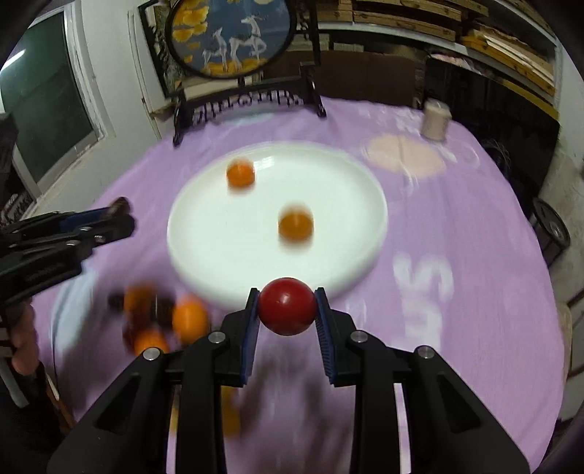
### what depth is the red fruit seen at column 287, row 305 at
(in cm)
10.2 cm from the camera.

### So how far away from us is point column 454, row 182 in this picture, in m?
I'd estimate 0.290 m.

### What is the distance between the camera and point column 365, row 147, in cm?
It's 37.4 cm away.

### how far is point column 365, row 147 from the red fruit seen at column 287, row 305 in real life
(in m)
It comes to 0.365 m.

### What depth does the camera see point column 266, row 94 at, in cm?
49.2 cm or so.

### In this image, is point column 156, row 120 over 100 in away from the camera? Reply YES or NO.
NO.

